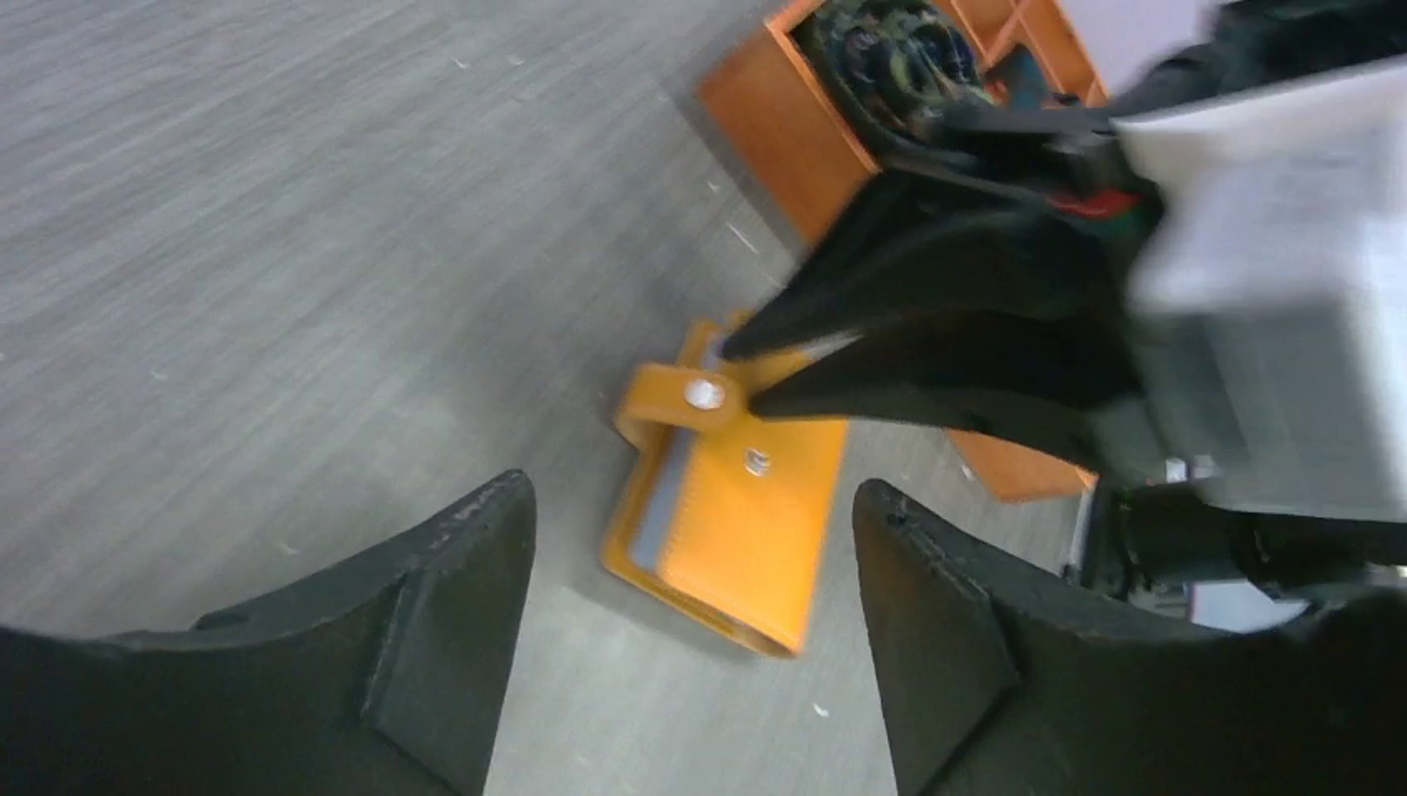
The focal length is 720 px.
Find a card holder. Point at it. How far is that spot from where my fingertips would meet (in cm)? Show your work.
Where the fingertips would meet: pixel (691, 488), depth ≈ 14.9 cm
Card holder: pixel (715, 538), depth ≈ 22.3 cm
Ahead = object depth - fingertip depth = 22.3 - 14.9 = 7.4 cm
Right of the fingertips ≈ 0.6 cm
Down from the fingertips ≈ 2.4 cm
Distance = √(ahead² + right² + down²) = √(7.4² + 0.6² + 2.4²) = 7.8 cm
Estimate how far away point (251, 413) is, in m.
0.176
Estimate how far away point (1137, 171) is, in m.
0.140
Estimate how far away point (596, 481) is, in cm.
23.3
